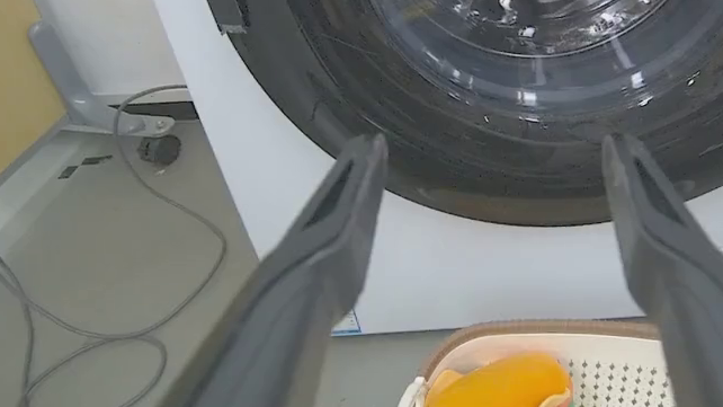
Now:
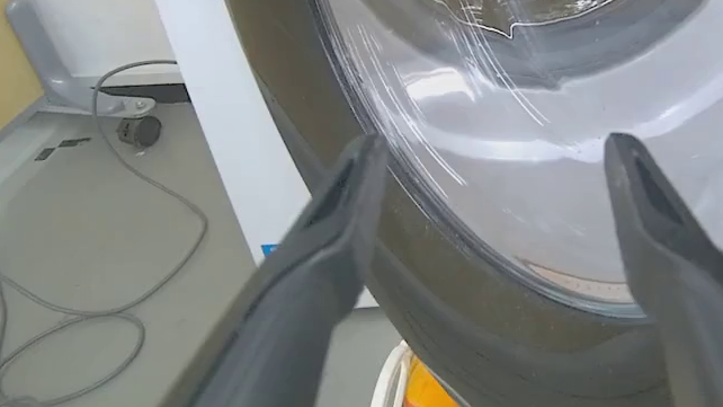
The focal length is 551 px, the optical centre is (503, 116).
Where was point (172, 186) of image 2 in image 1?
[192, 206]
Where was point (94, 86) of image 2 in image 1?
[114, 105]
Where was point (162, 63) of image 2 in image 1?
[177, 88]
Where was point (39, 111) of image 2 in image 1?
[63, 130]
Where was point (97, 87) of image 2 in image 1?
[118, 106]
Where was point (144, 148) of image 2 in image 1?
[163, 166]
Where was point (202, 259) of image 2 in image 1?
[221, 282]
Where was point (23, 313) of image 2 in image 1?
[49, 338]
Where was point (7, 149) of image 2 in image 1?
[31, 169]
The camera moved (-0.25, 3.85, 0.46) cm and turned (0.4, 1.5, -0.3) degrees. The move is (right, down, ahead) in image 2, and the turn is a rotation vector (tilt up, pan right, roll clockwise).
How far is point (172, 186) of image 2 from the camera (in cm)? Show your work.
Same point in image 1: (192, 206)
Lens distortion: small
Without the rotation = (192, 206) rotated by (-0.4, -1.5, 0.3) degrees = (172, 210)
Disparity in y = 210 − 186 = 24 px
Pixels from centre = 210 − 116 = 94 px
Depth = (focal length × move down − pixels from centre × move ahead) ÷ disparity = (551 × 3.85 − 94 × 0.46) ÷ 24 = (2121.35 − 43.24) ÷ 24 = 2078.11 ÷ 24 = 86.6 cm
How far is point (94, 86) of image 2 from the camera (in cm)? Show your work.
Same point in image 1: (114, 105)
Lens distortion: small
Without the rotation = (114, 105) rotated by (-0.4, -1.5, 0.3) degrees = (92, 107)
Disparity in y = 107 − 86 = 21 px
Pixels from centre = 107 − 116 = -9 px
Depth = (focal length × move down − pixels from centre × move ahead) ÷ disparity = (551 × 3.85 − (-9) × 0.46) ÷ 21 = (2121.35 − (-4.14)) ÷ 21 = 2125.49 ÷ 21 = 101.2 cm
